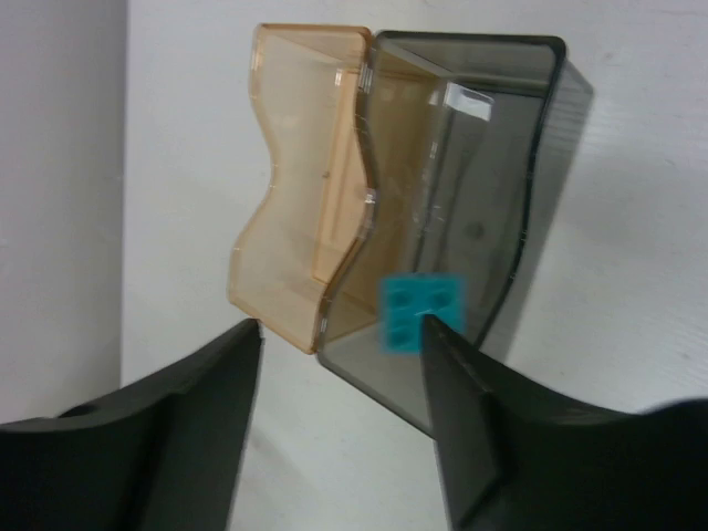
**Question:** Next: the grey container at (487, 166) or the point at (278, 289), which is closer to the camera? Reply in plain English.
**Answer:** It looks like the grey container at (487, 166) is nearer.

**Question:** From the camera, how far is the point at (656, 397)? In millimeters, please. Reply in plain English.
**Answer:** That's 186 mm.

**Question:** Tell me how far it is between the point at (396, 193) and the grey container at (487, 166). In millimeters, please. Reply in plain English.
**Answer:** About 47 mm.

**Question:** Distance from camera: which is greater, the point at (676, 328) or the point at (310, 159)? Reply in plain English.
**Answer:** Probably the point at (310, 159).

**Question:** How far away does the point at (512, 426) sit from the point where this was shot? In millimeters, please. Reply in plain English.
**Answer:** It's 60 mm away.

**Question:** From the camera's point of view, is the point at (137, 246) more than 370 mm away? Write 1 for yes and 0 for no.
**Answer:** 1

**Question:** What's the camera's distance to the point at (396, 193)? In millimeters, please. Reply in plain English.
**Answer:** 224 mm, roughly.

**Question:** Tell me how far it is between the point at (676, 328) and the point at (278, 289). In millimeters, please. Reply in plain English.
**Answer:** Straight line: 208 mm.

